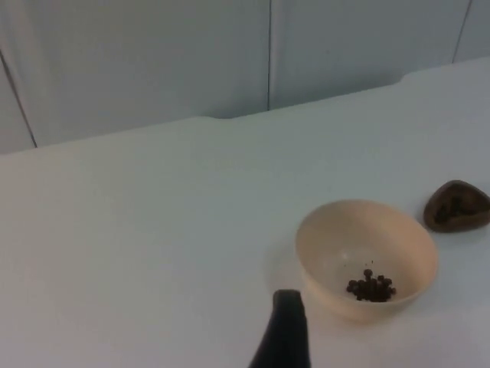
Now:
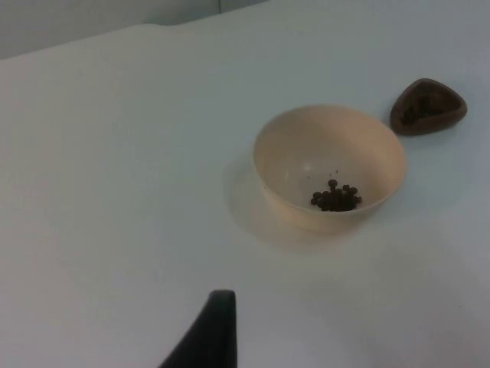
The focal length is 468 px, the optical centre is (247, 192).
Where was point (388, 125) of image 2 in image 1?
[422, 222]
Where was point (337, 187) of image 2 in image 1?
[372, 277]
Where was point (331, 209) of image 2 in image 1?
[367, 299]
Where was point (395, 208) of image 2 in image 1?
[428, 302]
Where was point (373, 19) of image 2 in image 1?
[409, 122]
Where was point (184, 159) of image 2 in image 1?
[231, 240]
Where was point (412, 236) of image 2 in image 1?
[444, 331]
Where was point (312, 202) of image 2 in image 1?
[348, 290]
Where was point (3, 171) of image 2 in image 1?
[71, 241]
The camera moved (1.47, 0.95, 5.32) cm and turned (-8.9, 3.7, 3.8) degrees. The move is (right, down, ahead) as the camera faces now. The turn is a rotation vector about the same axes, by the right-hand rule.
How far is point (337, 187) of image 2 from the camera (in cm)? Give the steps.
In image 1: (372, 277)
Lens distortion: small
Without the rotation = (372, 277) rotated by (8.9, -3.7, -3.8) degrees = (341, 196)
Shift in y = 196 − 187 = 9 px, too small to triangulate
Depth ≈ 51.0 cm
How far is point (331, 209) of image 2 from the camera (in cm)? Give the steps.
In image 1: (367, 299)
Lens distortion: small
Without the rotation = (367, 299) rotated by (8.9, -3.7, -3.8) degrees = (337, 217)
Shift in y = 217 − 209 = 8 px, too small to triangulate
Depth ≈ 48.8 cm
